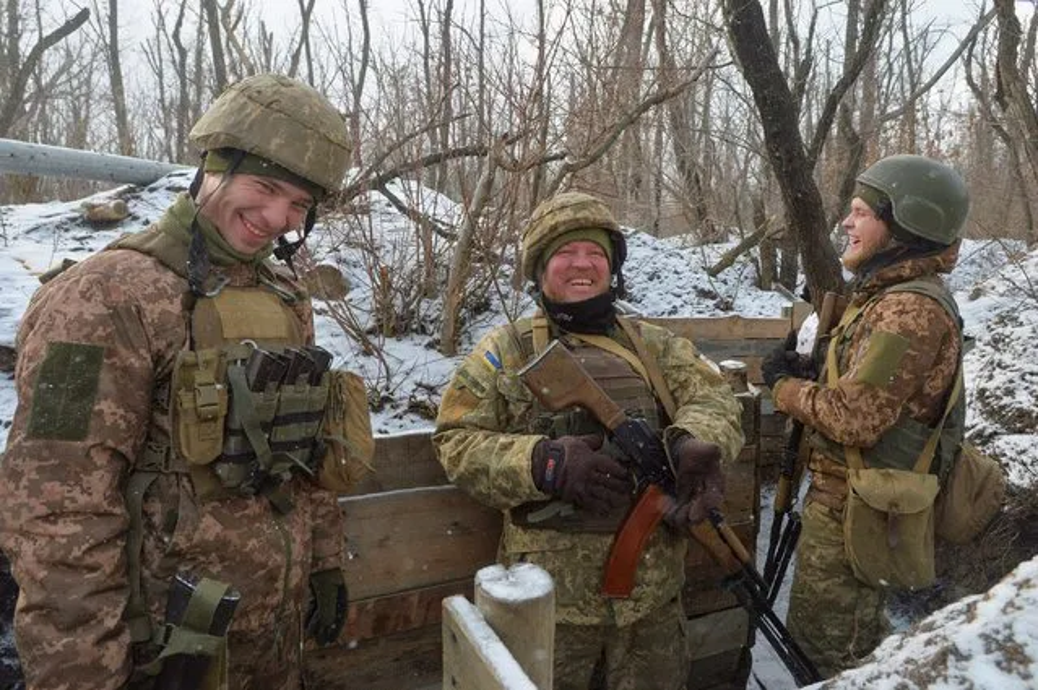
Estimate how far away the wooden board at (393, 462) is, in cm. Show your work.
Edges: (350, 494), (448, 482)
Actual size ≈ 35.9 cm
Apparent size = √((448 - 350)² + (494 - 482)²) = 99 px
Focal length ≈ 700 px
Depth = focal length · actual size / apparent size = 700 · 35.9 / 99 = 253.8 cm
